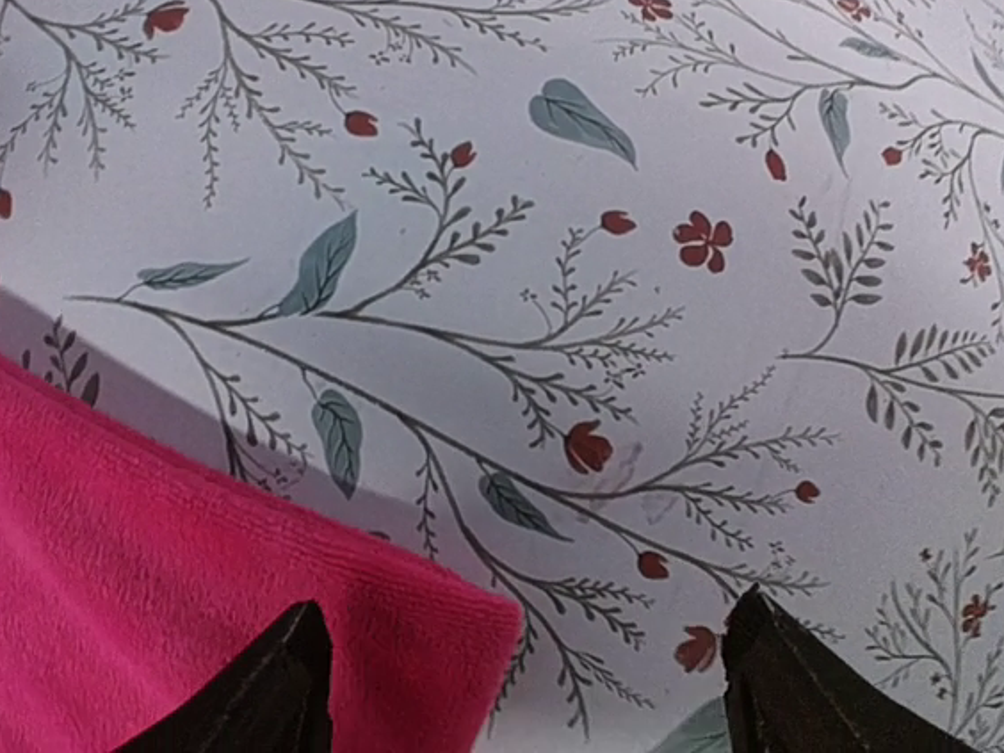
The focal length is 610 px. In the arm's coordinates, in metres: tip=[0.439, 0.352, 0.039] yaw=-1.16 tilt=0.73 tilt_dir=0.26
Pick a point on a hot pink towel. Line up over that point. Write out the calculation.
Hot pink towel: pixel (116, 566)
Spot straight below the gripper: (512, 604)
Offset right in the picture ~ -0.087 m
Offset up in the picture ~ 0.003 m
Picture right, in the arm's axes = (cos(yaw), sin(yaw)) = (cos(-1.16), sin(-1.16)) = (0.399, -0.917)
Picture up, in the arm's axes = (-sin(yaw), cos(yaw)) = (0.917, 0.399)
Move = offset right * picture right + offset up * picture up = -0.087 * (0.399, -0.917) + 0.003 * (0.917, 0.399) = (-0.032, 0.081) m
Target = tip + move = (0.439, 0.352) + (-0.032, 0.081) = (0.407, 0.433) m
Length of the move = sqrt((-0.032)**2 + 0.081**2) = 0.087 m
Lined up before moving (within 0.02 m)? 0.087 >= 0.02, so no
